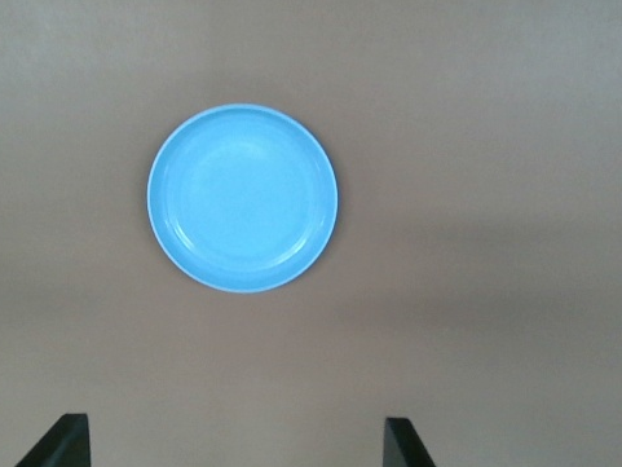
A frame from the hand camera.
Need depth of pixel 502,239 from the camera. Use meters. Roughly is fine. About 0.57 m from the camera.
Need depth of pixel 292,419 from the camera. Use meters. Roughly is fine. About 0.60 m from the camera.
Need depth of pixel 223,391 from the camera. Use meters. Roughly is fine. About 0.59 m from the camera.
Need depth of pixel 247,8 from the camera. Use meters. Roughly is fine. About 0.50 m from the camera.
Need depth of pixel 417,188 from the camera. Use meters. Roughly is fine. About 0.55 m from the camera.
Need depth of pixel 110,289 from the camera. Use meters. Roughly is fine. About 0.55 m from the camera.
